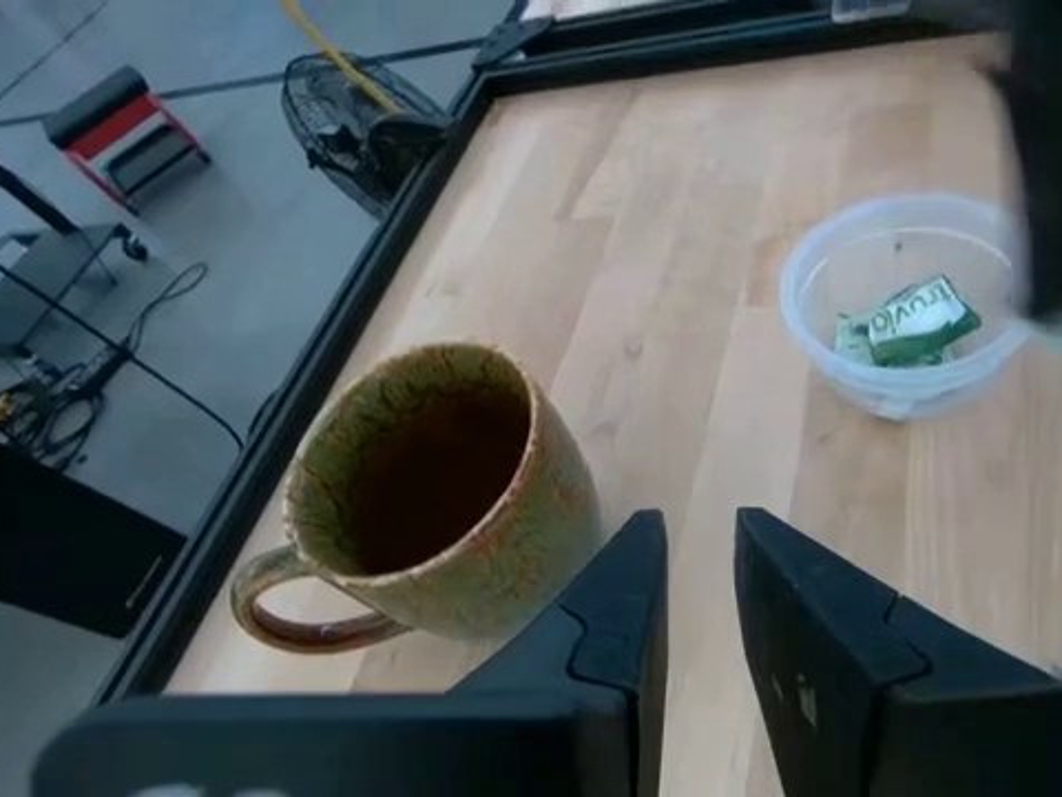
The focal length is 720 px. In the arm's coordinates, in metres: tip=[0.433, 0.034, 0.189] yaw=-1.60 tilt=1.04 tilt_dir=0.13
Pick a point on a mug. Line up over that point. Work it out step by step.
Mug: at (434, 492)
Spot straight below the gripper: (803, 779)
Gap right in the picture ≈ -0.136 m
Gap up in the picture ≈ 0.109 m
Picture right, in the arm's axes = (cos(yaw), sin(yaw)) = (cos(-1.60), sin(-1.60)) = (-0.029, -1.000)
Picture up, in the arm's axes = (-sin(yaw), cos(yaw)) = (1.000, -0.029)
Move = gap right × picture right + gap up × picture up = -0.136 × (-0.029, -1.000) + 0.109 × (1.000, -0.029) = (0.113, 0.133) m
New position = tip + move = (0.433, 0.034) + (0.113, 0.133) = (0.546, 0.167) m
Length of the move = √(0.113² + 0.133²) = 0.175 m
Lined up before the move (within 0.02 m)? 0.175 ≥ 0.02, so no
